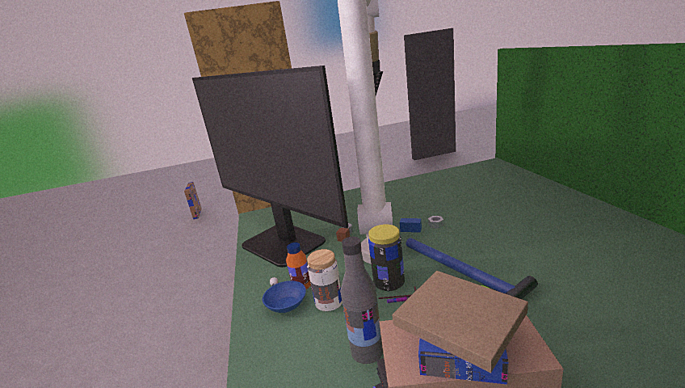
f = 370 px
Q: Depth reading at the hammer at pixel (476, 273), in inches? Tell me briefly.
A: Estimated at 31.4in.
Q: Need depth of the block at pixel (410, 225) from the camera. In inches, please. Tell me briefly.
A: Around 40.9in.
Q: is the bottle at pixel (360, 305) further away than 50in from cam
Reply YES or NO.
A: NO
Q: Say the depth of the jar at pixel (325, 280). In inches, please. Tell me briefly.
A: Around 29.4in.
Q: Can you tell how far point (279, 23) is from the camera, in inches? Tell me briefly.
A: It's roughly 65.4in from the lens.
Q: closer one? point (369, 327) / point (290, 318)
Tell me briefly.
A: Point (369, 327), by the look of it.
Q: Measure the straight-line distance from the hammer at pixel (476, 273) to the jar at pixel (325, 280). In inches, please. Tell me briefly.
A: roughly 13.0in
